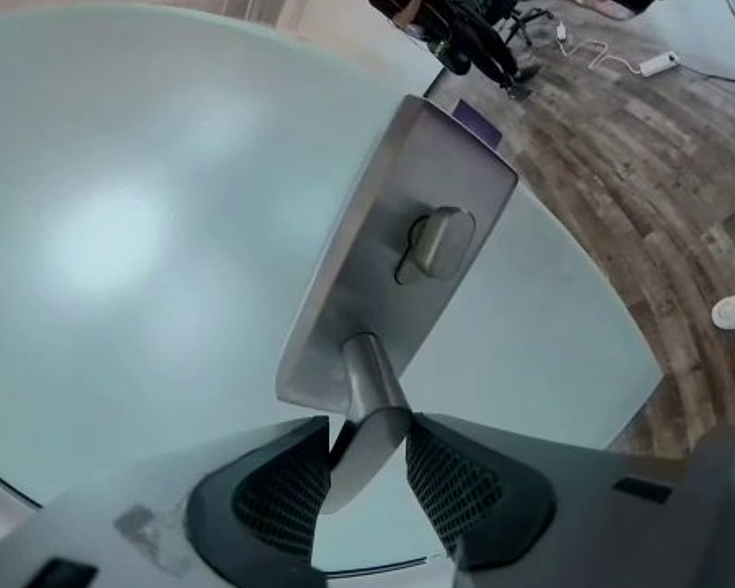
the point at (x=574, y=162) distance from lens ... 96.7 cm
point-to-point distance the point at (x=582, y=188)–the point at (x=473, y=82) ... 246.3 cm
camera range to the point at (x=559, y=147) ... 106.5 cm
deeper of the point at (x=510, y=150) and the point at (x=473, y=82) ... The point at (x=473, y=82)
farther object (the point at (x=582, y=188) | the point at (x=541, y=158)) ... The point at (x=541, y=158)
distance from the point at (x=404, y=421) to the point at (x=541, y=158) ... 171.1 cm
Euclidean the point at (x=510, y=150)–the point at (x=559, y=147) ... 42.9 cm
